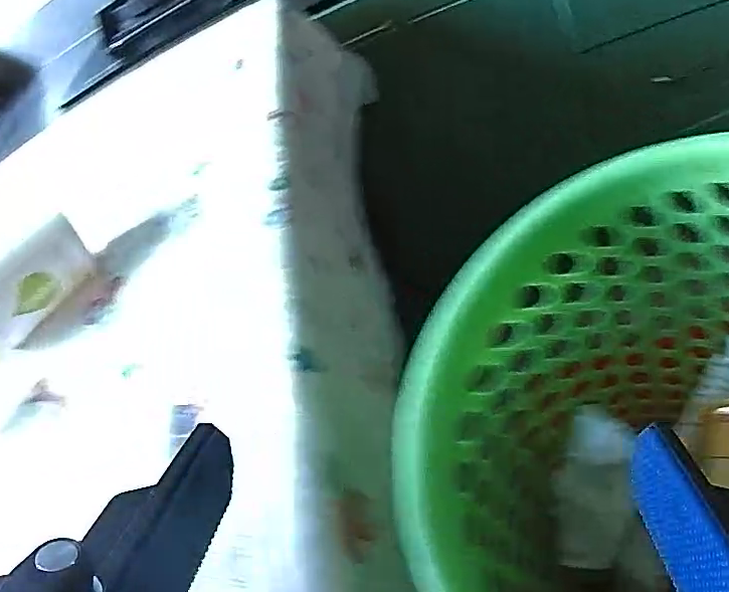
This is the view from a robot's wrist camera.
Tell me the distance from the viewpoint to the surface at (592, 183). [cm] Tell me briefly.
It's about 27.0 centimeters away.

How much farther into the scene does the surface at (482, 526) lie than the surface at (672, 509)? [cm] Tell me briefly.
About 13.3 centimeters further away.

Work out how far the surface at (263, 200) is from the camera's viewpoint. [cm] Tell me briefly.
35.4 centimeters.

Which is closest to the camera between the surface at (676, 324) and the surface at (724, 543)? Tell me briefly.
I'd say the surface at (724, 543).

Determine the distance from the surface at (263, 200) to the surface at (495, 439). [cm] Tell me briefly.
Approximately 18.9 centimeters.

What distance separates the surface at (495, 439) from the camera? [cm] Tell me briefly.
26.1 centimeters from the camera.

